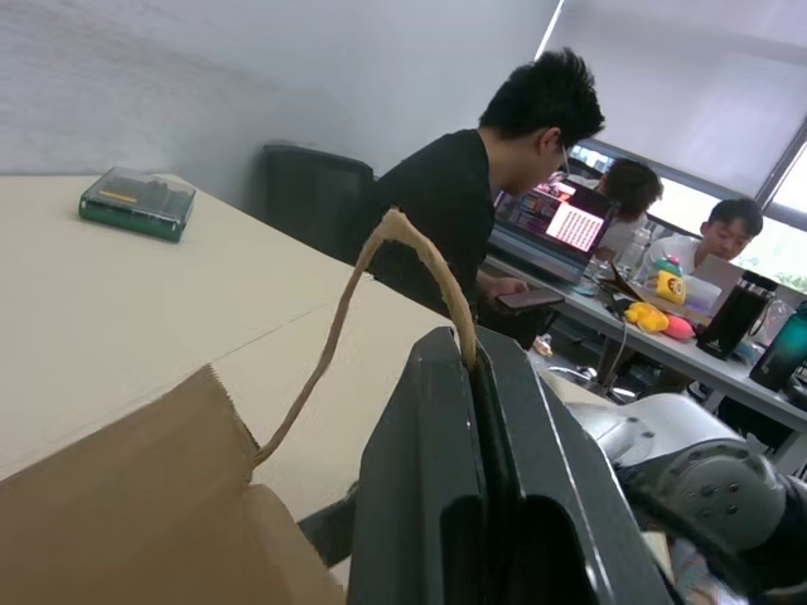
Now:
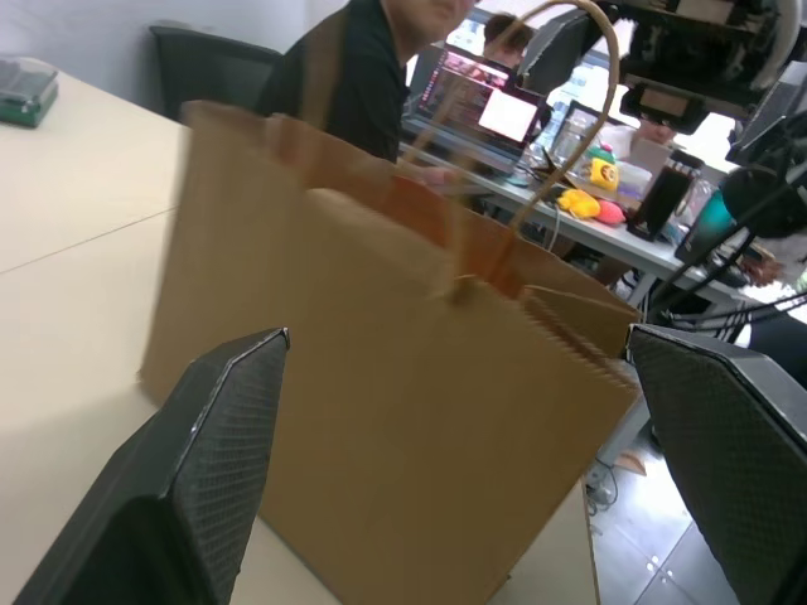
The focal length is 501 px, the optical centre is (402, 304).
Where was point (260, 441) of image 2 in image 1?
on the gripper
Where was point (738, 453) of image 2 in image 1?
on the gripper
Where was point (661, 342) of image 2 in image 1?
on the gripper
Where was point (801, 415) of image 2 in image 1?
on the gripper
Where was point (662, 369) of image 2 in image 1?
on the gripper
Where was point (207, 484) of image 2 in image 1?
on the gripper
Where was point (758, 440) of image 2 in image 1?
on the gripper
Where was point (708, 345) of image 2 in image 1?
on the gripper
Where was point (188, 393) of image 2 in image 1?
on the gripper
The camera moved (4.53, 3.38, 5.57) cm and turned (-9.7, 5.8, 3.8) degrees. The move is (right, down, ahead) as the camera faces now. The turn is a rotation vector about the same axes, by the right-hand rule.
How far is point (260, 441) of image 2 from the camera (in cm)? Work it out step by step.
In image 1: it moves with the camera, so can't triangulate
Estimated depth ≈ 8.4 cm
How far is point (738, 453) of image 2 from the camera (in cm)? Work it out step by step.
In image 1: it moves with the camera, so can't triangulate
Estimated depth ≈ 6.9 cm
